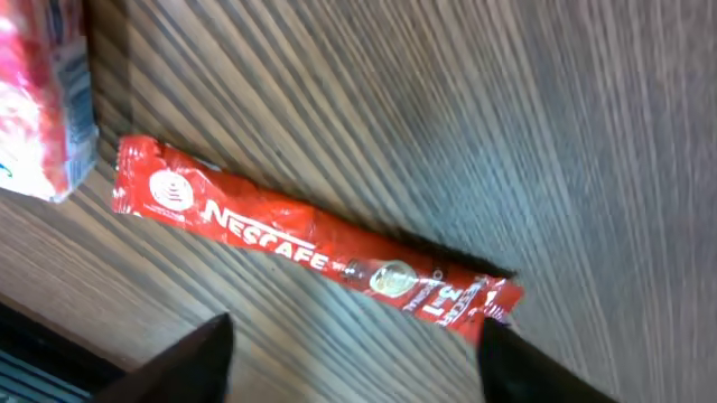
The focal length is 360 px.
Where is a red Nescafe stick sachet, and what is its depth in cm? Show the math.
Position in the image: (314, 242)
Endpoints: (116, 168), (507, 314)
Apparent size = sqrt((507 - 116)^2 + (314 - 168)^2) = 417 px
Actual size: about 16.4 cm
Depth = focal length * actual size / apparent size = 360 * 16.4 / 417 = 14.2 cm
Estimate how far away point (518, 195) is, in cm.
12.4
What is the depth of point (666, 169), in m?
0.113
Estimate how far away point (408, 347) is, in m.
0.186
